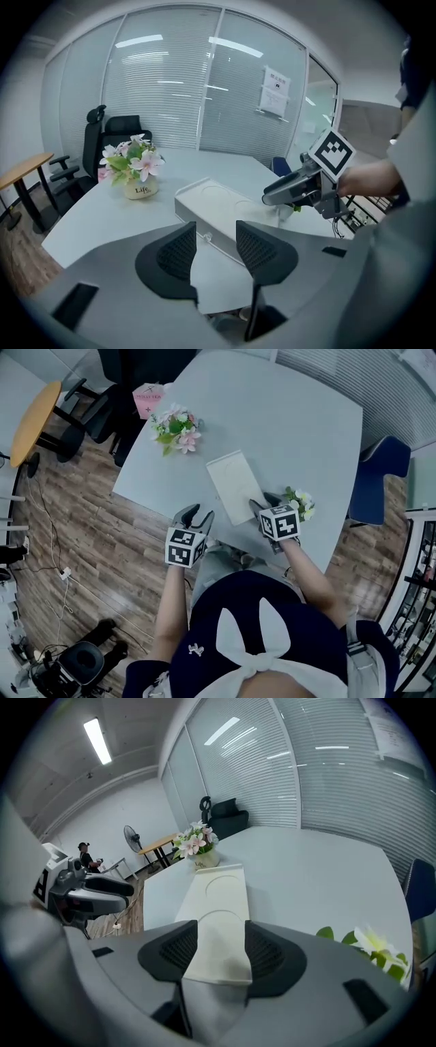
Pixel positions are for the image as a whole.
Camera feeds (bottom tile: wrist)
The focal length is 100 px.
Which one is deeper in the image, point <215, 966> or the box at <219, 896>?
Answer:
The box at <219, 896>.
point <147, 871> further than 200cm from cam
Answer:
Yes.
Of the two, point <236, 803> and point <177, 917>, which is closest to the camera?
Answer:
Point <177, 917>.
Let me know whether point <300, 793> is farther from the camera than 30cm.
Answer:
Yes.
Guess how far point <212, 909> is from the lens. I need it in centimetres.
Answer:
~18.0cm.
How far off is point <182, 875> from whoever took this picture? I need it in centimetres.
Answer:
~46.5cm.
